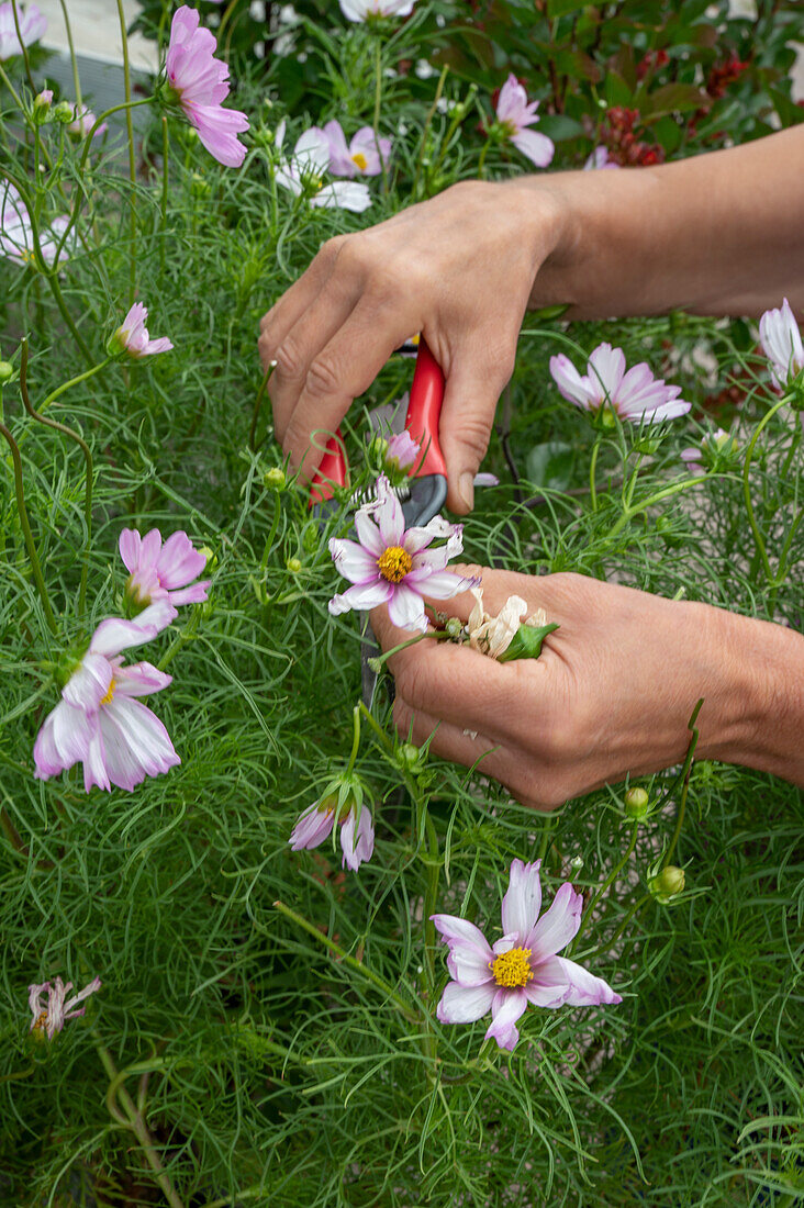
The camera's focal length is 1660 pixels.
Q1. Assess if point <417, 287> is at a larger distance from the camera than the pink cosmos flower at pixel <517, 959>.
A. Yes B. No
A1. A.

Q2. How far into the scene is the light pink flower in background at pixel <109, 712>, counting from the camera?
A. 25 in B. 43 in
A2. A.

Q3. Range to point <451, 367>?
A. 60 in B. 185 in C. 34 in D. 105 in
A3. C.

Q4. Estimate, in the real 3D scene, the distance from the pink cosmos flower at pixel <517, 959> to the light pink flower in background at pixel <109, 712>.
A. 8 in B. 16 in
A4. A.

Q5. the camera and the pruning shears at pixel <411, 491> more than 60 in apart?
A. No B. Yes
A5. A.

